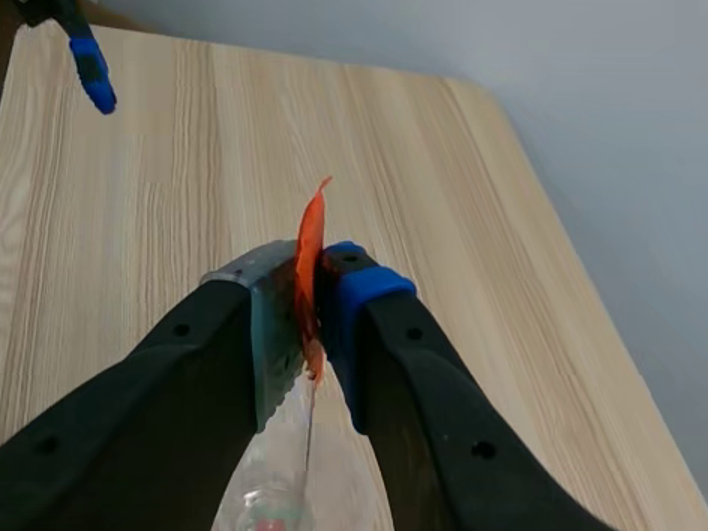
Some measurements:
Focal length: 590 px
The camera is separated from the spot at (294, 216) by 57.8 cm.
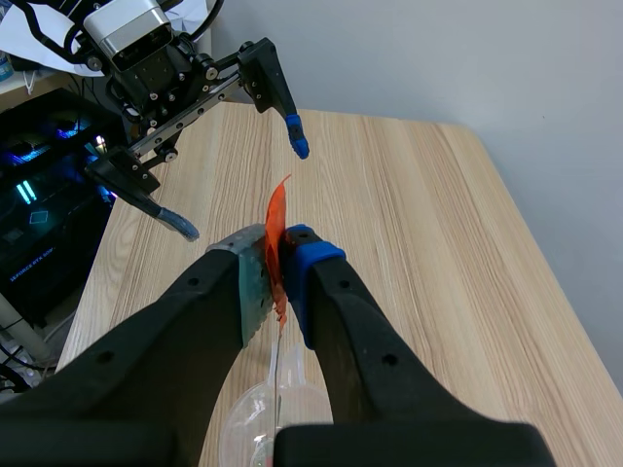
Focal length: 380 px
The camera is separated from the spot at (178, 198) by 51.2 cm.
